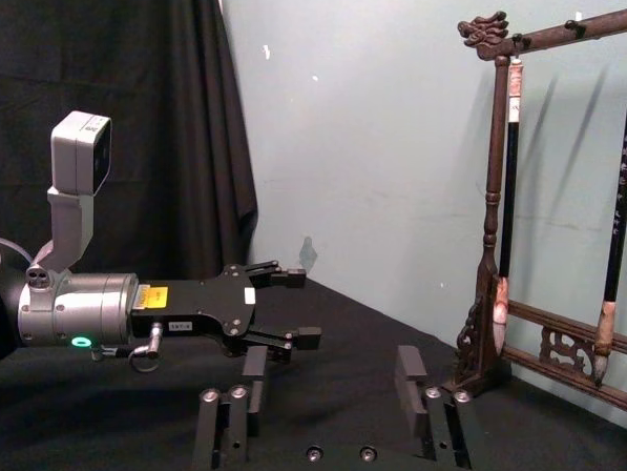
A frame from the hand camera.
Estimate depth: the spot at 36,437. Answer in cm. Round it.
around 37 centimetres

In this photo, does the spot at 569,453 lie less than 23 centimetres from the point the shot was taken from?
nope

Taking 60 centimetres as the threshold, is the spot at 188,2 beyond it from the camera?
yep

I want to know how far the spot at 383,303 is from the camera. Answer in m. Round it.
around 0.63 metres

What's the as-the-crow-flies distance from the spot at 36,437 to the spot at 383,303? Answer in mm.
around 447 millimetres

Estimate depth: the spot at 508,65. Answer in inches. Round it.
around 14 inches

